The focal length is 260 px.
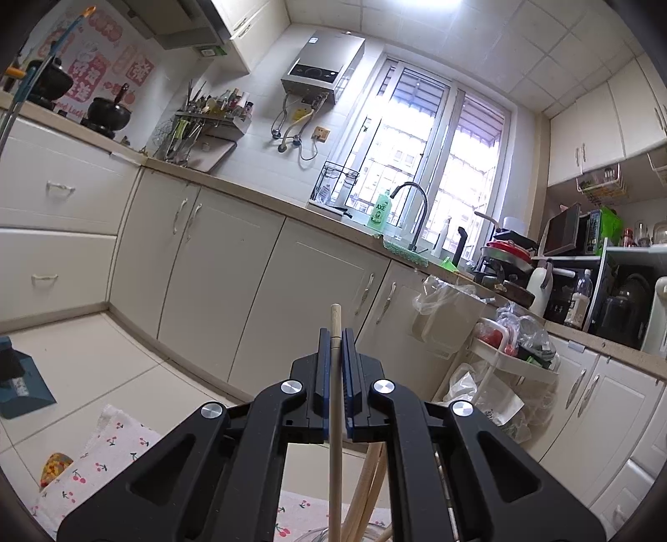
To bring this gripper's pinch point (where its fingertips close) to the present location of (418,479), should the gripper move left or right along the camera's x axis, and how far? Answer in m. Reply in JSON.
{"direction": "right", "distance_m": 0.019}

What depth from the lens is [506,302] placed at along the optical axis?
2.489 ft

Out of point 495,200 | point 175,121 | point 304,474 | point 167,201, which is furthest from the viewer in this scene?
point 495,200

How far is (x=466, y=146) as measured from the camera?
151.0 centimetres

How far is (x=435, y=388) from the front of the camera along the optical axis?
2.673 feet

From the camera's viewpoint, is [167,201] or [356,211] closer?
[167,201]

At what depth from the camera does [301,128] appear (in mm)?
1387

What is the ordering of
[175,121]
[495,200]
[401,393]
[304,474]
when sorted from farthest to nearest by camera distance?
[495,200] → [175,121] → [304,474] → [401,393]

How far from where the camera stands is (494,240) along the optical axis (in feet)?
4.00

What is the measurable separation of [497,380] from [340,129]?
1509 mm

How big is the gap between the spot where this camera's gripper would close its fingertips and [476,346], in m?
0.75

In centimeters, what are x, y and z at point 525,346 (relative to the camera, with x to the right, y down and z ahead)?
(61.5, 23.8, 62.2)

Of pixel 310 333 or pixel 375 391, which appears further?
pixel 310 333

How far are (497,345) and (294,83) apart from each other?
1.64 metres

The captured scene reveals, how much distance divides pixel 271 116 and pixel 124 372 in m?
1.60

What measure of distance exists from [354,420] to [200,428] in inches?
1.76

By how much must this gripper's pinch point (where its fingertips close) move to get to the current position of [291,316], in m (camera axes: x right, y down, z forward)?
(-0.139, 0.119, 0.733)

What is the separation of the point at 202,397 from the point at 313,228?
781 millimetres

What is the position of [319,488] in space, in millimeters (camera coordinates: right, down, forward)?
(-42, 721, 628)

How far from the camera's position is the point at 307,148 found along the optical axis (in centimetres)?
140.7

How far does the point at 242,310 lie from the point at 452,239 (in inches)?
49.53

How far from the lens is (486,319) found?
2.305 ft

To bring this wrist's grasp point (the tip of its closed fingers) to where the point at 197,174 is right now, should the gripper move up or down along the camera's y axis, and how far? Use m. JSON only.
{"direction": "up", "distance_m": 0.415}

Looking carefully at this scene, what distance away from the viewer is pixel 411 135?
1520mm

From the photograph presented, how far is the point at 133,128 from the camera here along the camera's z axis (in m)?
1.09

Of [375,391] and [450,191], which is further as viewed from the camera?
[450,191]

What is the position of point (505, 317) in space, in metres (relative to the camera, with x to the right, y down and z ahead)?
(0.561, 0.147, 0.686)
